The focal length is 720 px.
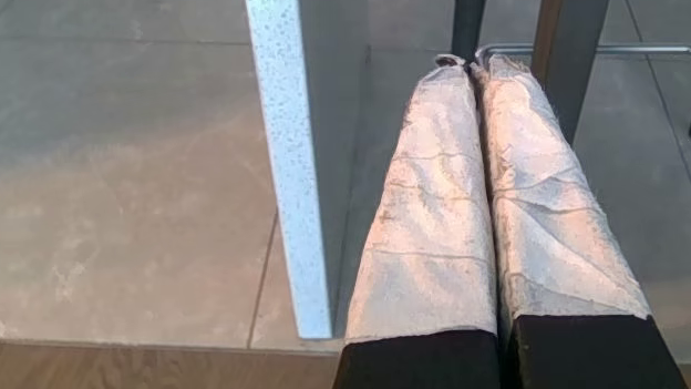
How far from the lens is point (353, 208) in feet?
3.397

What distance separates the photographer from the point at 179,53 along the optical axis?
4.219 feet

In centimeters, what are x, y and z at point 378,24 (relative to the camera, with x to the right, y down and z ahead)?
(6.3, -31.3, 131.6)

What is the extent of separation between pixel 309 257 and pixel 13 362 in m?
0.389

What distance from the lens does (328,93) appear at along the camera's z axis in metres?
0.733

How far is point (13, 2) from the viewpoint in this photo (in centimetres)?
141.2

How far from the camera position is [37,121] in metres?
1.175

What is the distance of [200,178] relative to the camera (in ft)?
3.539

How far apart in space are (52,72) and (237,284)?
1.876 ft

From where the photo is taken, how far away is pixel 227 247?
990 mm

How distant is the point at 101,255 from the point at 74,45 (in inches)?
19.72

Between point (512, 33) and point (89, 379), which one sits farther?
point (512, 33)

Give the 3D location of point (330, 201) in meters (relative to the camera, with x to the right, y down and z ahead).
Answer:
(-0.013, 0.006, 0.802)

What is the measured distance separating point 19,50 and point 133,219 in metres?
0.492

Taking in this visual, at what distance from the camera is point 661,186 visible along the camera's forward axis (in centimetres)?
102.6

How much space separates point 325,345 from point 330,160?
0.786 ft

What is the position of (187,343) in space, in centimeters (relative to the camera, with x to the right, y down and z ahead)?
(-18.3, 17.4, 89.9)

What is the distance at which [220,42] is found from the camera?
1309 mm

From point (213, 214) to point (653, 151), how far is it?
0.662 m
